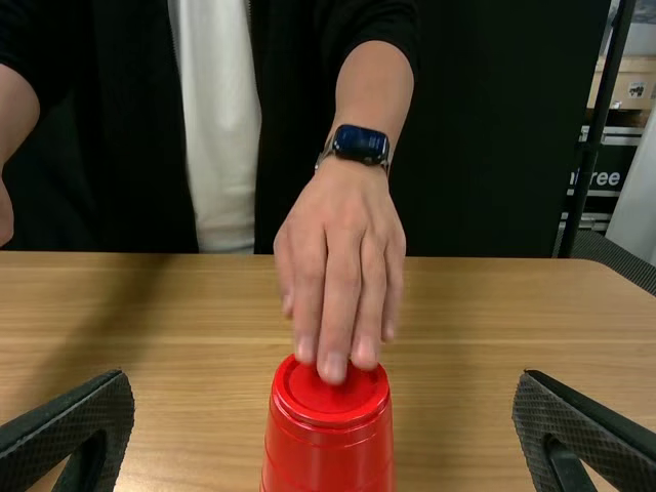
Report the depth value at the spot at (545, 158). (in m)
0.78
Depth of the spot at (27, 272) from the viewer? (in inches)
22
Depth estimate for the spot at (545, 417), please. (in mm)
81
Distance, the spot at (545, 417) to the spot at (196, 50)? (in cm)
59
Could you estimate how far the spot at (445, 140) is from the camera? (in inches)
30
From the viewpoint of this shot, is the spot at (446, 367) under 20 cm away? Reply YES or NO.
NO
